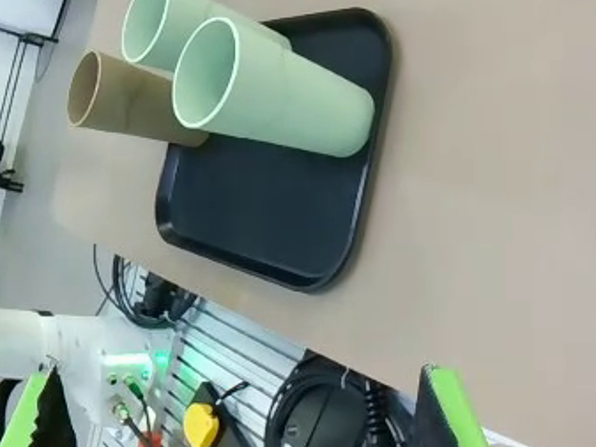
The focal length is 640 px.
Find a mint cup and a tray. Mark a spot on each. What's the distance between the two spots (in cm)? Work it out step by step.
Mint cup: at (241, 85), depth ≈ 44.3 cm
Tray: at (264, 209), depth ≈ 64.2 cm
Difference in the image plane ≈ 9.1 cm
Depth difference = 64.2 − 44.3 = 19.9 cm
Straight-line distance = √(difference in the image plane² + depth difference²) = √(9.1² + 19.9²) = 21.9 cm
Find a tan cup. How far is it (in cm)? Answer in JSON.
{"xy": [119, 98], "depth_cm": 65.9}
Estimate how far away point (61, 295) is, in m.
3.25
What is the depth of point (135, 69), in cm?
67.7
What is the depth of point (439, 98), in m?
0.49
